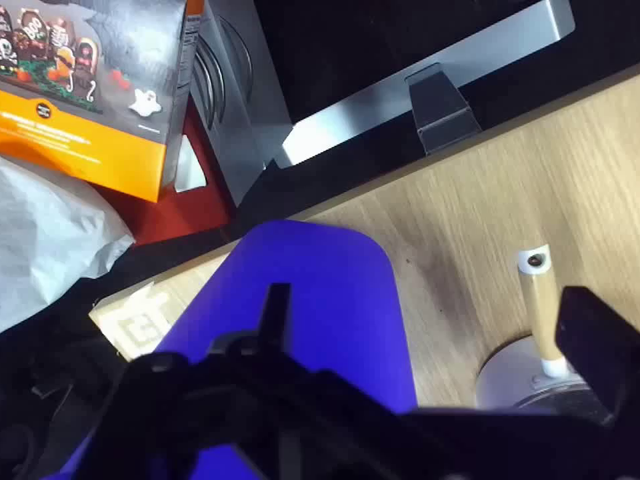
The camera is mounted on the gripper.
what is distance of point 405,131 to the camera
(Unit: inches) about 45.9 in
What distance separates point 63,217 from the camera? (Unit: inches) about 24.7 in
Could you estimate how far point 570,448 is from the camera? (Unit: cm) about 8.5 cm
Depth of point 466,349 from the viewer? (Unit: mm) about 524 mm
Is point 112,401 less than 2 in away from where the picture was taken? no
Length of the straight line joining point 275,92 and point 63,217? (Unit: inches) about 24.0 in
